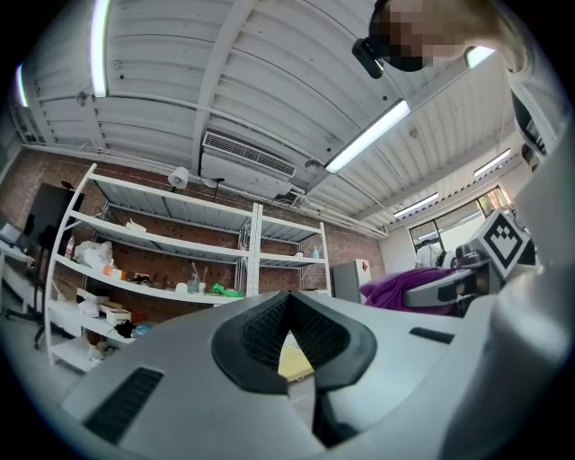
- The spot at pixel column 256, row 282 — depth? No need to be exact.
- 118 cm.
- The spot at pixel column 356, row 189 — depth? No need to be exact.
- 267 cm.
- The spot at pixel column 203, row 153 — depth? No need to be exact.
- 143 cm.
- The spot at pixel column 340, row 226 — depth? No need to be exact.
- 347 cm.
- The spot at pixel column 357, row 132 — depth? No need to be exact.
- 152 cm.
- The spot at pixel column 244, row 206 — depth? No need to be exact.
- 218 cm.
